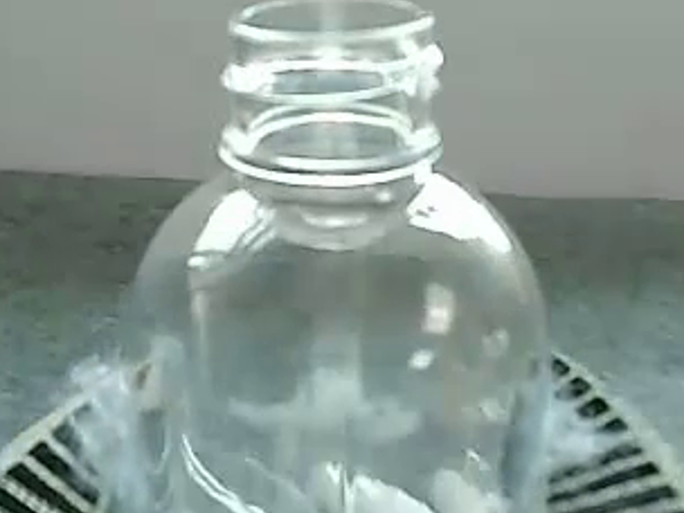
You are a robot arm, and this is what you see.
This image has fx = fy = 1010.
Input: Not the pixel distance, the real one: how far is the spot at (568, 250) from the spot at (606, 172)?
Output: 51 millimeters.
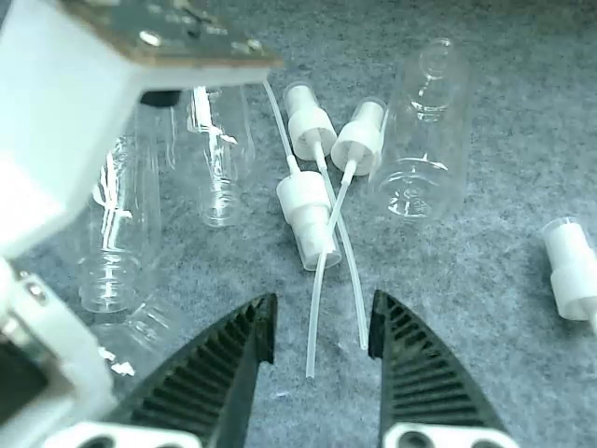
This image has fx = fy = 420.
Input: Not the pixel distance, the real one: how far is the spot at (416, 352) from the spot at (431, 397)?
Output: 16 millimeters.
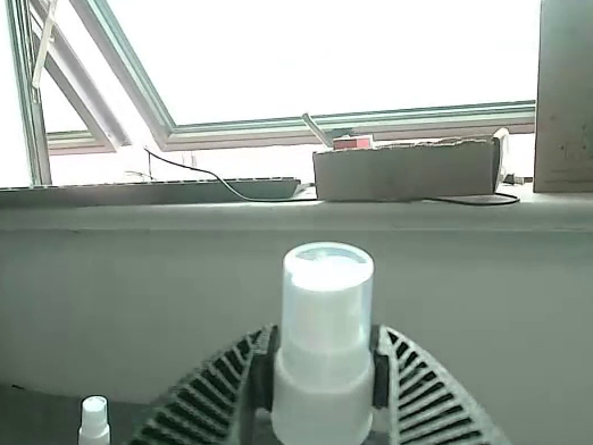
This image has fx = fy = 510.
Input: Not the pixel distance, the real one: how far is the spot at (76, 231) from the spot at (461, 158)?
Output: 482 millimeters.
